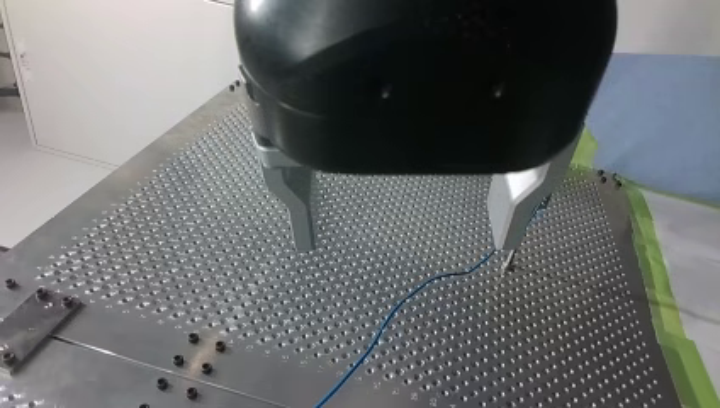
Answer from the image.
**Question:** what depth is the surface at <197, 145> at
I need it in centimetres. Return JSON.
**Answer:** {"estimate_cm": 86.8}

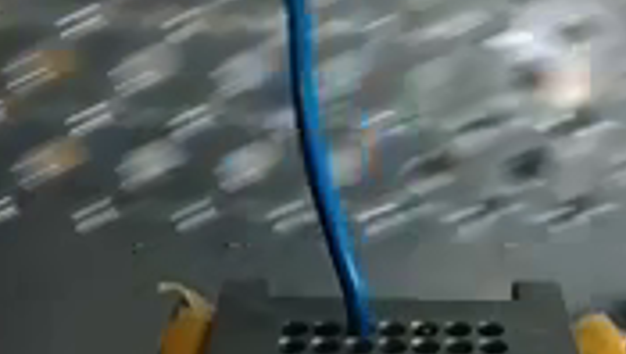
**Question:** what depth is the surface at <524, 141> at
I need it in centimetres. Return JSON.
**Answer:** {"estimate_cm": 23.0}

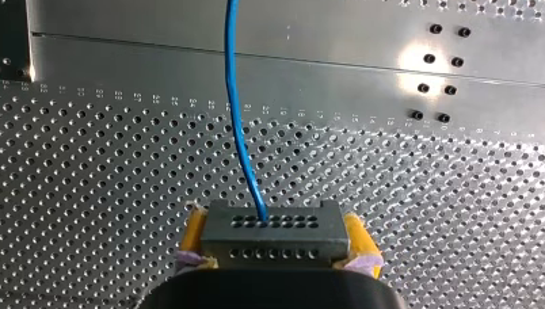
**Question:** what depth is the surface at <195, 49> at
I need it in centimetres. Return JSON.
**Answer:** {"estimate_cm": 43.4}

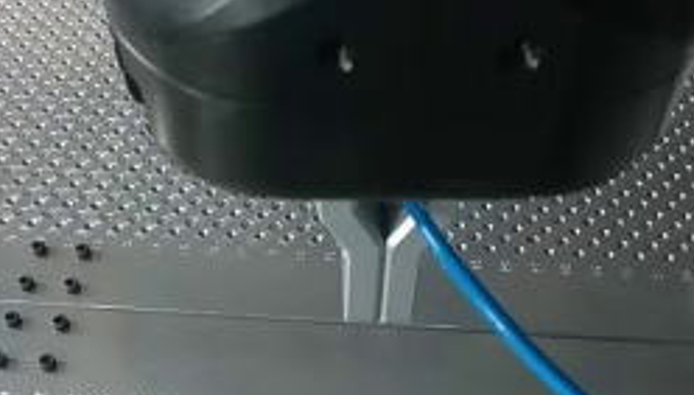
**Question:** what depth is the surface at <303, 320> at
I need it in centimetres. Return JSON.
**Answer:** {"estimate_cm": 53.8}

